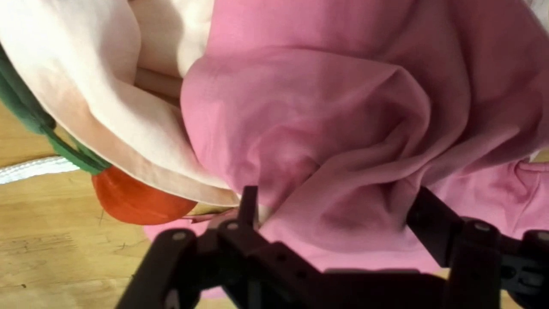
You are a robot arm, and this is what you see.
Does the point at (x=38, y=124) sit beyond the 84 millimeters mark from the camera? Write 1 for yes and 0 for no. 1
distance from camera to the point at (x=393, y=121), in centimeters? The point at (x=393, y=121) sits 16.4 centimeters from the camera.
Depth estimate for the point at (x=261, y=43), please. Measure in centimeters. In camera coordinates, the point at (x=261, y=43) has a depth of 17.1 centimeters.
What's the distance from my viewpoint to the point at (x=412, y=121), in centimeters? The z-distance from the camera to the point at (x=412, y=121) is 15.9 centimeters.
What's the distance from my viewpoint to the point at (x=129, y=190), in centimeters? The range from the camera to the point at (x=129, y=190) is 19.9 centimeters.
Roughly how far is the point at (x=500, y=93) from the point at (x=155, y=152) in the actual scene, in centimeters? The 3D distance between the point at (x=500, y=93) and the point at (x=155, y=152) comes to 18.2 centimeters.
